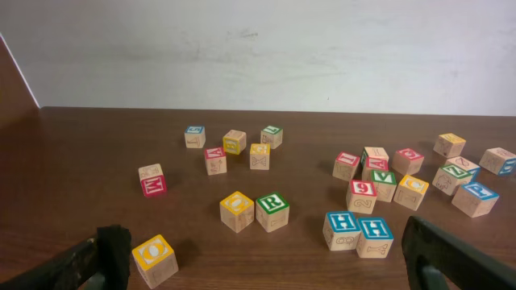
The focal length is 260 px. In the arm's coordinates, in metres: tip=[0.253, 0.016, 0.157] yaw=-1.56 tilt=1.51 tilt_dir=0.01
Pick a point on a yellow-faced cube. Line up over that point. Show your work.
Yellow-faced cube: pixel (153, 254)
Where the gripper would land: below the picture
Gap right in the picture: about -0.098 m
Gap up in the picture: about 0.099 m
Picture right, in the arm's axes = (cos(yaw), sin(yaw)) = (cos(-1.56), sin(-1.56)) = (0.011, -1.000)
Picture up, in the arm's axes = (-sin(yaw), cos(yaw)) = (1.000, 0.011)
Move = gap right * picture right + gap up * picture up = -0.098 * (0.011, -1.000) + 0.099 * (1.000, 0.011) = (0.098, 0.099) m
Target = tip + move = (0.253, 0.016) + (0.098, 0.099) = (0.351, 0.115) m
Length of the move = sqrt(0.098^2 + 0.099^2) = 0.139 m
Lined up to begin with (within 0.02 m)? 0.139 >= 0.02, so no
